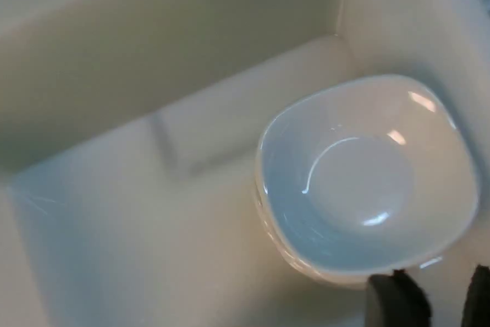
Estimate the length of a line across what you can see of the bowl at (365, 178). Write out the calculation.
Actual size ≈ 13.6 cm
Edges: (262, 220), (462, 140)
Size in the image = √((462 - 262)² + (220 - 140)²) = 215 px
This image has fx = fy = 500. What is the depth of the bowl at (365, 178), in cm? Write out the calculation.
Distance from the camera = focal length × actual size / size in the image = 500 × 13.6 / 215 = 31.6 cm
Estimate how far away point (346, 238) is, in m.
0.32
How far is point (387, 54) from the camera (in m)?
0.37
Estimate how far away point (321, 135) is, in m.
0.34
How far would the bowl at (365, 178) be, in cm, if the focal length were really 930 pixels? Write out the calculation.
Distance from the camera = focal length × actual size / size in the image = 930 × 13.6 / 215 = 58.8 cm
